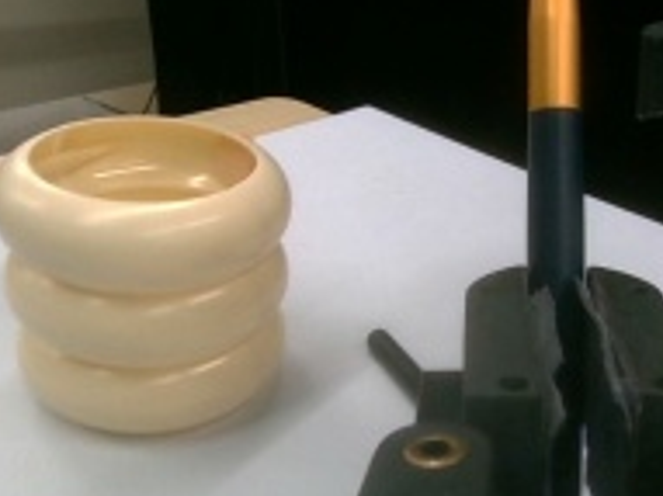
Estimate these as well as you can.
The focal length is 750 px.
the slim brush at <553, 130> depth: 8.9 cm
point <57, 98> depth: 168.8 cm
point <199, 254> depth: 26.9 cm
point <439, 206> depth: 51.1 cm
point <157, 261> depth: 26.6 cm
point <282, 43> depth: 153.3 cm
